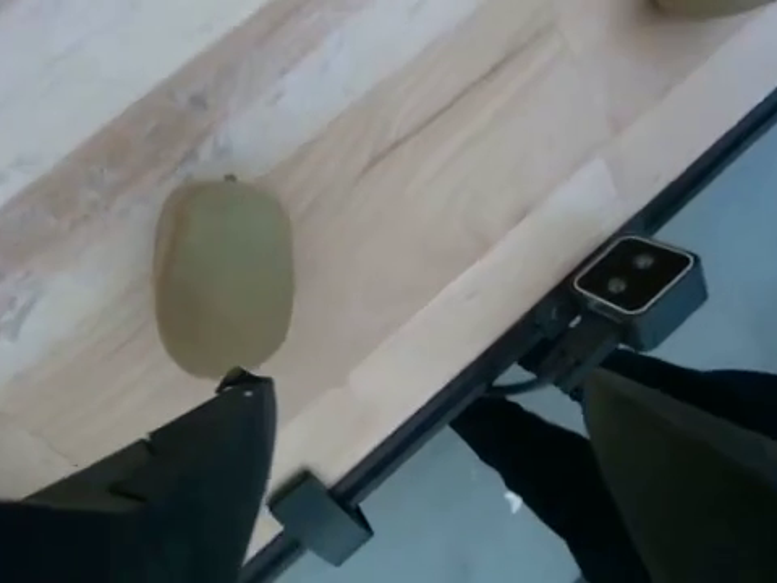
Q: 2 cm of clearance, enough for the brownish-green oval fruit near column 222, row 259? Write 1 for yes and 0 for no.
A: 0
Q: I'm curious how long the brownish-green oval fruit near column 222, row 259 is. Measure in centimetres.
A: 6.3 cm
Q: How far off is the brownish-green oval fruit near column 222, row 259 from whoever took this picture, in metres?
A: 0.165 m
